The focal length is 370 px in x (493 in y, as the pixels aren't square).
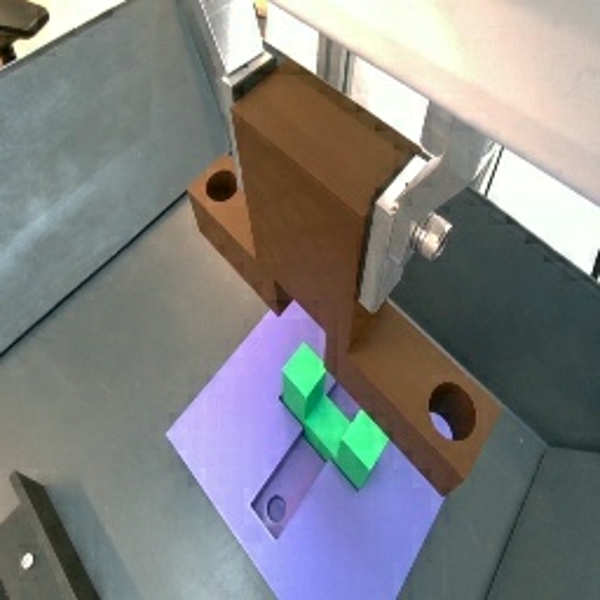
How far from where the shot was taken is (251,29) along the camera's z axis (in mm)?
135

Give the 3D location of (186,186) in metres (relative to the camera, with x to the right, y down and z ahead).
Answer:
(-0.164, -0.131, 0.560)

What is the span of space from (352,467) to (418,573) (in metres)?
0.13

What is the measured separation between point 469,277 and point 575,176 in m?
0.38

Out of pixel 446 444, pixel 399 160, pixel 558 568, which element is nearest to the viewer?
pixel 399 160

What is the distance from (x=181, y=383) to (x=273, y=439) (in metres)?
0.14

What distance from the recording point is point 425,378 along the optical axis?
0.531ft

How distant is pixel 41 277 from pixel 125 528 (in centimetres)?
26.5

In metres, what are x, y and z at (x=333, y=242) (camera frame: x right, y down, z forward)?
(0.014, -0.015, 0.125)

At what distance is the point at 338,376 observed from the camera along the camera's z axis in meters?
0.19

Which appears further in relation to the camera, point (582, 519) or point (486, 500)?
point (486, 500)

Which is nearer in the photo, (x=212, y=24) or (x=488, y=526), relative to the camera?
(x=212, y=24)

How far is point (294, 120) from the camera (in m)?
0.13

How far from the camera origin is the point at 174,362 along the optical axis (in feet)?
1.48

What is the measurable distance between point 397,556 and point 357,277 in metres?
0.27

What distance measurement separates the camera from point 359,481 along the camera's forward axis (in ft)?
1.07

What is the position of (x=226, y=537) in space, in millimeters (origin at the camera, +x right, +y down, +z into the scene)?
(-69, 184, 374)

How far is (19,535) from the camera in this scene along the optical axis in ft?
1.20

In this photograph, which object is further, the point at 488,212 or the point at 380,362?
the point at 488,212

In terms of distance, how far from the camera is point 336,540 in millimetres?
325

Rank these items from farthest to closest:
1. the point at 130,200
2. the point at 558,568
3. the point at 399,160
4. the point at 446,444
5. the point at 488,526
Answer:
the point at 130,200
the point at 488,526
the point at 558,568
the point at 446,444
the point at 399,160

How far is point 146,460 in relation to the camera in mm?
403

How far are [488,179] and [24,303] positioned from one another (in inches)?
23.37
